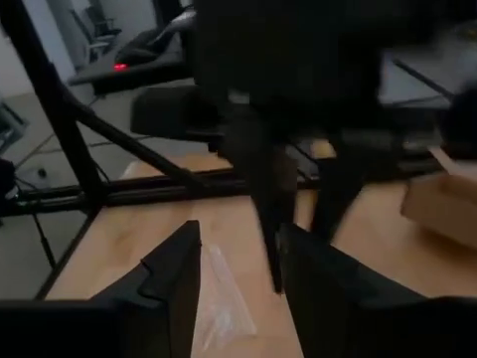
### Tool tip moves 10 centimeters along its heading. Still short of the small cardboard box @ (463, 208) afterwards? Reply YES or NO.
YES

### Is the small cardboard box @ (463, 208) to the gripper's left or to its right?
Right.

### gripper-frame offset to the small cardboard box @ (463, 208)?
Right 29.0 centimeters, down 10.5 centimeters and forward 24.2 centimeters.

